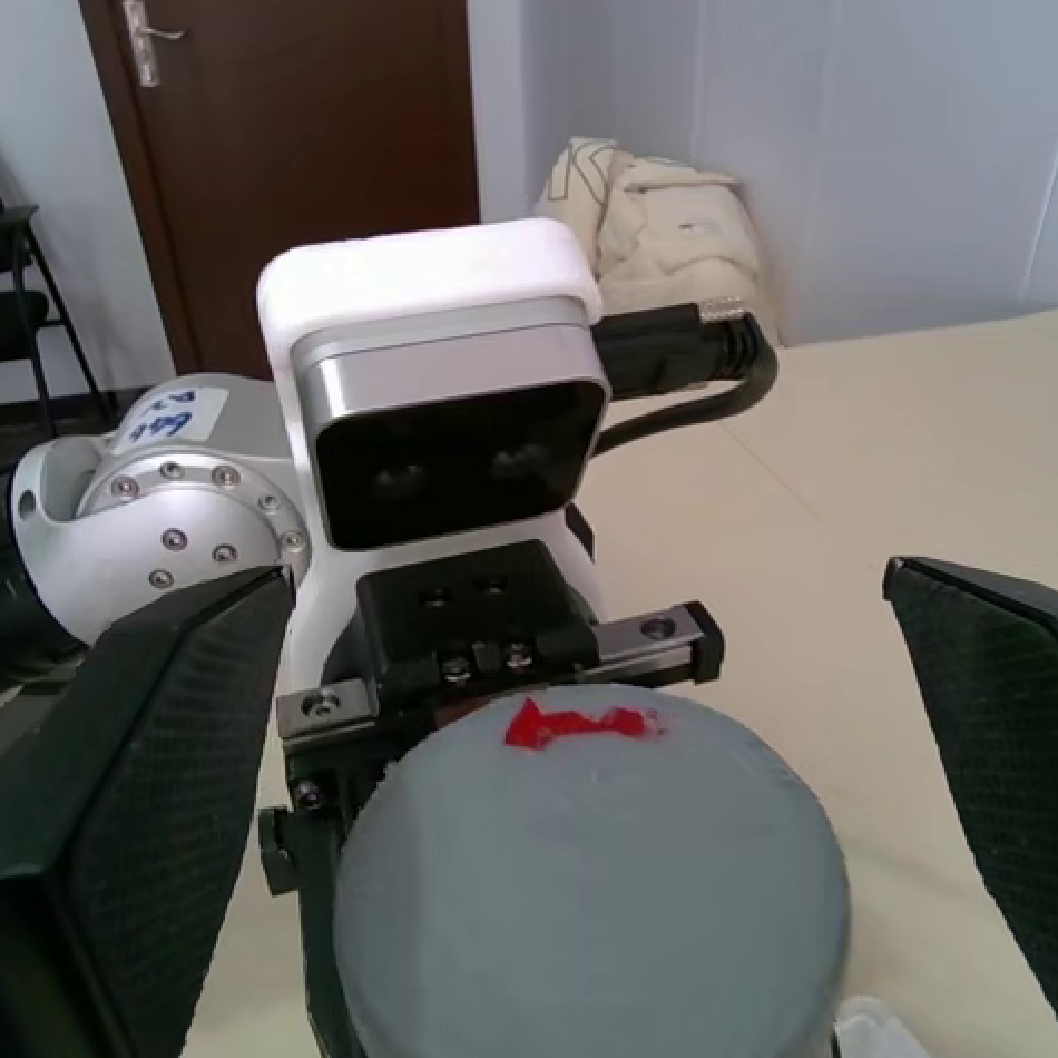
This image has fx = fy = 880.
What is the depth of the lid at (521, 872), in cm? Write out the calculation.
Actual span ≈ 4.7 cm
Opposite edges: (337, 872), (845, 872)
Span in the image = 845 - 337 = 508 px
Depth = focal length · actual span / span in the image = 880 · 4.7 / 508 = 8.1 cm
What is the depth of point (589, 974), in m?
0.070
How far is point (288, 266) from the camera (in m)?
0.121
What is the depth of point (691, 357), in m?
0.151
